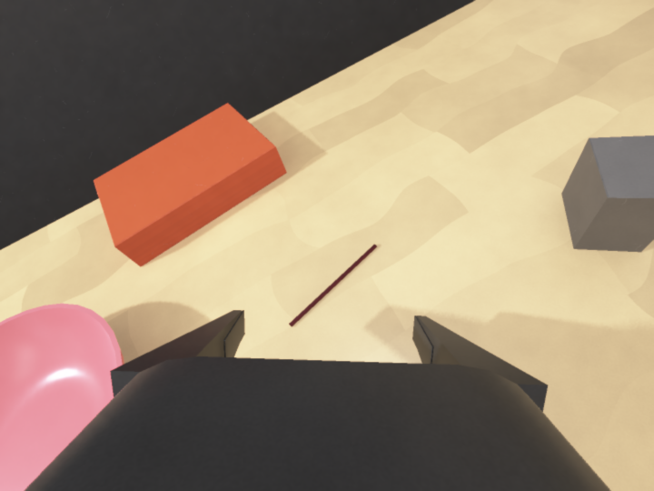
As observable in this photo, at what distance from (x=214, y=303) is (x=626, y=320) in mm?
239

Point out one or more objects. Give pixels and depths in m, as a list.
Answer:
- box [185, 183]: 0.268 m
- block [612, 195]: 0.162 m
- bowl [50, 385]: 0.219 m

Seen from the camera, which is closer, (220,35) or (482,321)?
(482,321)

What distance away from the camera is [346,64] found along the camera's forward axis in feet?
2.225

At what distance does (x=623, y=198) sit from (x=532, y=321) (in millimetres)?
73

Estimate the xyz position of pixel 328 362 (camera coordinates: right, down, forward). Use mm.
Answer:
(0, 28, 81)

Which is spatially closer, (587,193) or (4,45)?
(587,193)

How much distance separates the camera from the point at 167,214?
0.252 metres

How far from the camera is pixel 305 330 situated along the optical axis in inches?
8.12

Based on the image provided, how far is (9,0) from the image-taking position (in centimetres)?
40.8

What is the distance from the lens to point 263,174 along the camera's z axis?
280 mm

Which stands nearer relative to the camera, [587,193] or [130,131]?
[587,193]

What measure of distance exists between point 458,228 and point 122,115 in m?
0.568

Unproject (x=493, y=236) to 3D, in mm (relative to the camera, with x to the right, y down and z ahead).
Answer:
(107, -6, 214)

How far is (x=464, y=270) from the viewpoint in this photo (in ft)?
0.674

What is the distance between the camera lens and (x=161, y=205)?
258mm

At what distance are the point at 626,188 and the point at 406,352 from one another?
5.31 inches

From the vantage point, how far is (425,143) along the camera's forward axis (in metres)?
0.277
